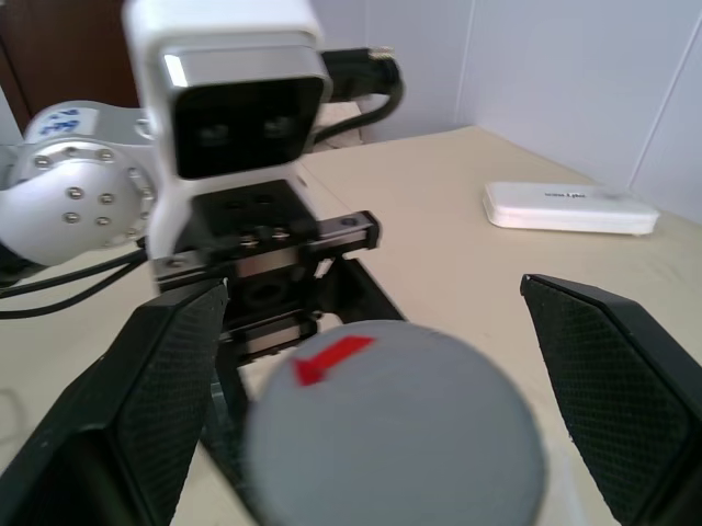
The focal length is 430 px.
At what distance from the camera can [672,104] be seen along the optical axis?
560 millimetres

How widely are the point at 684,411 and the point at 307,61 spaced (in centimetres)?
10.0

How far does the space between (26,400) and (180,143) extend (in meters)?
0.295

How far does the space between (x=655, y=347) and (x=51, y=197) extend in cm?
21.2

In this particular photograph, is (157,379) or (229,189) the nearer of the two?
(157,379)

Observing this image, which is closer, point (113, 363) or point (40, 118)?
point (113, 363)

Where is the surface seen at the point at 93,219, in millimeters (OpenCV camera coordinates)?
(-114, -18, 192)

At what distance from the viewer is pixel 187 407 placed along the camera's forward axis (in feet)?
0.240

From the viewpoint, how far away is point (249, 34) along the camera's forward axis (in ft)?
0.339

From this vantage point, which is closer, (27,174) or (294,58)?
(294,58)

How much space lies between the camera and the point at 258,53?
0.102 m

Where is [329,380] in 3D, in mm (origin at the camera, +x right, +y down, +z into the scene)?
(-3, 23, 81)

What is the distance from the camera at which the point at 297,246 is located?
136 millimetres

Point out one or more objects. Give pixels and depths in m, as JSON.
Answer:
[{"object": "lid", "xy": [395, 433], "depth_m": 0.074}]

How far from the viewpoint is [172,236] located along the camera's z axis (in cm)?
14.9

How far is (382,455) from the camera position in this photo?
7.1cm

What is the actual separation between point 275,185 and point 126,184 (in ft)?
0.286

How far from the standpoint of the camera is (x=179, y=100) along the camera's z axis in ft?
0.318
